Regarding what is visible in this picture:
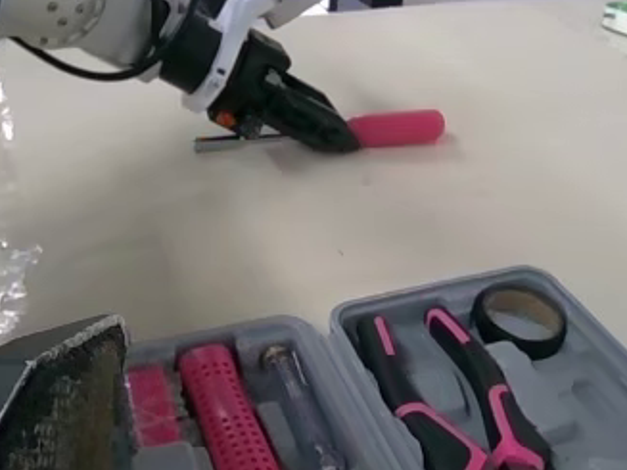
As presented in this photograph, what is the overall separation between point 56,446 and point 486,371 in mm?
265

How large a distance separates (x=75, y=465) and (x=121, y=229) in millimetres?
370

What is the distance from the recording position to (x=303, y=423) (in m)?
0.30

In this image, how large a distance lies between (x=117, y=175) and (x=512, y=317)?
27.0cm

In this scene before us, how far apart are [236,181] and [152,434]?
22.4cm

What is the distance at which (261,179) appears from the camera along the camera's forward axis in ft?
1.59

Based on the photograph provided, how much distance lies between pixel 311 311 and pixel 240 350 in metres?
0.06

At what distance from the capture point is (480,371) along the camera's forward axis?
31.7 cm

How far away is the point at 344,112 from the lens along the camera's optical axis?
575mm

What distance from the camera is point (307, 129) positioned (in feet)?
1.66

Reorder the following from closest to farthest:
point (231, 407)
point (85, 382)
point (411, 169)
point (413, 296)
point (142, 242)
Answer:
point (85, 382), point (231, 407), point (413, 296), point (142, 242), point (411, 169)

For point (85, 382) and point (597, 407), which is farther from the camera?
point (597, 407)

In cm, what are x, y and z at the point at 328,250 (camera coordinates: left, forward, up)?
(-0.8, 42.4, -0.9)

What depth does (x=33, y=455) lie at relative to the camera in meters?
0.07

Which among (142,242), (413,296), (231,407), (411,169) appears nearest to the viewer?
(231,407)

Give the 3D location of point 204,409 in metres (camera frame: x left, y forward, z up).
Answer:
(0.045, 0.301, -0.071)

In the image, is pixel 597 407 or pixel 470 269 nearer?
pixel 597 407

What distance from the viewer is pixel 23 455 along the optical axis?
68mm

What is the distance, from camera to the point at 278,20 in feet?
1.62

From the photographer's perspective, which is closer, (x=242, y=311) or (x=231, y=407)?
(x=231, y=407)

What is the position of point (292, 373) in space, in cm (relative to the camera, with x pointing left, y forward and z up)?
(1.0, 32.5, -6.0)

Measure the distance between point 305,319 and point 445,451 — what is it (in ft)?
0.37

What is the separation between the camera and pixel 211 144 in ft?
1.72
